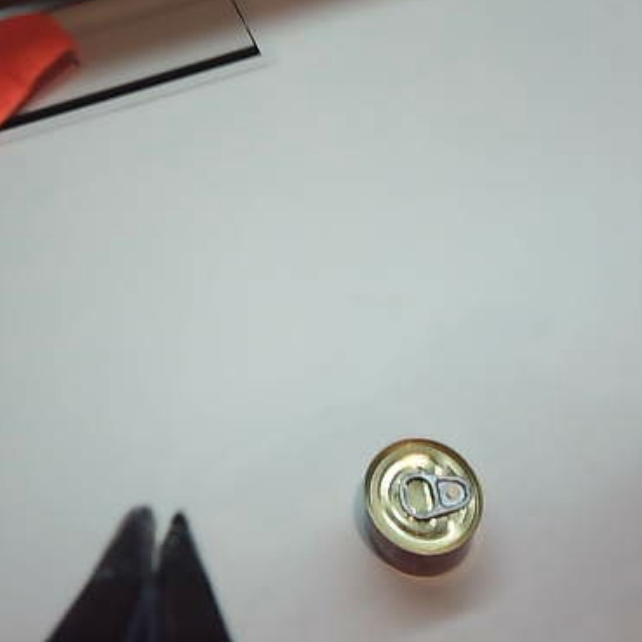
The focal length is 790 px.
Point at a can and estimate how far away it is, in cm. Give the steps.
Position in the image: (423, 494)
Opposite edges: (366, 507), (482, 507)
Apparent size = 482 − 366 = 116 px
Actual size ≈ 4.9 cm
Depth = focal length × actual size ÷ apparent size = 790 × 4.9 ÷ 116 = 33.4 cm
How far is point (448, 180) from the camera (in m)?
0.539
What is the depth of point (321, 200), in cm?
54.3
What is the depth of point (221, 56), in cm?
65.4
